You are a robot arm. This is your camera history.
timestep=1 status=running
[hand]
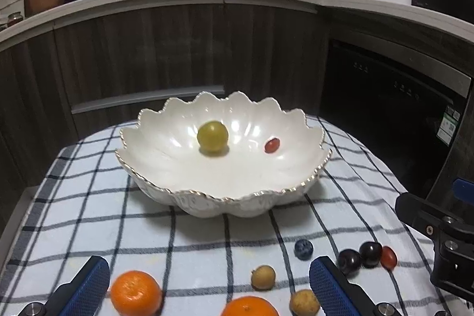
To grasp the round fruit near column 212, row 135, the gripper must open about 4.7cm.
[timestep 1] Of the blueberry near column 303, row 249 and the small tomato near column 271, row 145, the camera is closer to the blueberry.
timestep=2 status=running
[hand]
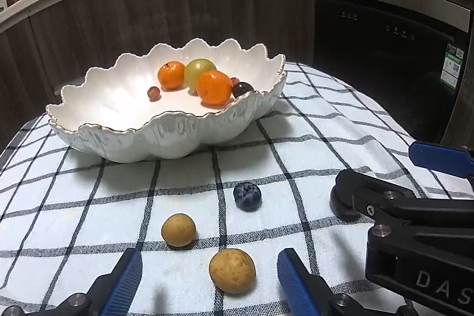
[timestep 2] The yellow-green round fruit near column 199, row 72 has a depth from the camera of 30.0cm.
